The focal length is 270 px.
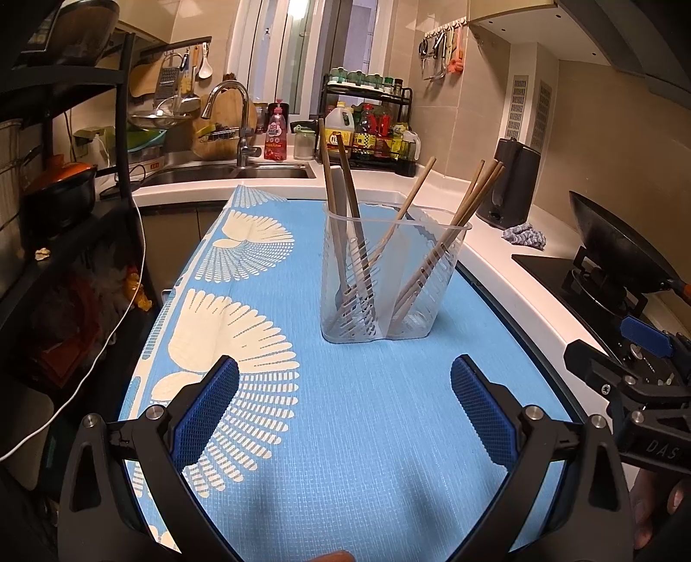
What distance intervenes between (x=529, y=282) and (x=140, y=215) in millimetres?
941

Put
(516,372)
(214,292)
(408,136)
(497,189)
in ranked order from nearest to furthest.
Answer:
(516,372) → (214,292) → (497,189) → (408,136)

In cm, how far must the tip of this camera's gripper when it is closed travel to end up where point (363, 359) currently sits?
16.9

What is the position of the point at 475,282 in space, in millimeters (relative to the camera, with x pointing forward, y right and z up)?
(449, 238, -2)

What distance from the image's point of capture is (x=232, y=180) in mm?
704

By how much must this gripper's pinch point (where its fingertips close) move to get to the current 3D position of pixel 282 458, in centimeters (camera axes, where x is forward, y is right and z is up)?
(5.2, -5.3, -11.3)

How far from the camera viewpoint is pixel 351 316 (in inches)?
11.48

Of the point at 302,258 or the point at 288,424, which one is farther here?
the point at 302,258

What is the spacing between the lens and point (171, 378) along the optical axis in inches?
8.37

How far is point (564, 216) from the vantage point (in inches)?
27.58

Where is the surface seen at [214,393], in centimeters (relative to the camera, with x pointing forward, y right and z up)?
(8.5, -5.0, -4.2)

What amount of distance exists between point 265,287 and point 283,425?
211 millimetres

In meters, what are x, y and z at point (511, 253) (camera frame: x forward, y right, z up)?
(0.485, 0.350, 0.059)

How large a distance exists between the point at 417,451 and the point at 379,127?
1.165 metres

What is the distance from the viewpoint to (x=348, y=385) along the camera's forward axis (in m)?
0.258

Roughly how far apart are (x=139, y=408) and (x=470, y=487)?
0.310 meters

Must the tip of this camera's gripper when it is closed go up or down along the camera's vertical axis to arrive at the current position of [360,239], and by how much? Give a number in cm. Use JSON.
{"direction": "up", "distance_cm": 7.3}

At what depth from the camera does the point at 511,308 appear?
0.357 m

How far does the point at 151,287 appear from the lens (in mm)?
722

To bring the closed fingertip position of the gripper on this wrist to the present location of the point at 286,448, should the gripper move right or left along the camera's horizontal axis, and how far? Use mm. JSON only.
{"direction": "left", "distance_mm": 51}

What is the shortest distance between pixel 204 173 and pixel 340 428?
3.565 feet

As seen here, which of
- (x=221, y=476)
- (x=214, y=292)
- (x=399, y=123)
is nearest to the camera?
(x=221, y=476)

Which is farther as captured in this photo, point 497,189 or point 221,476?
point 497,189

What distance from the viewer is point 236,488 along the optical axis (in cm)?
14.9

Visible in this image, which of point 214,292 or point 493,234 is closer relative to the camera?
point 214,292

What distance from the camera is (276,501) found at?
0.486 ft

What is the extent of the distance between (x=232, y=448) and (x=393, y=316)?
220 millimetres
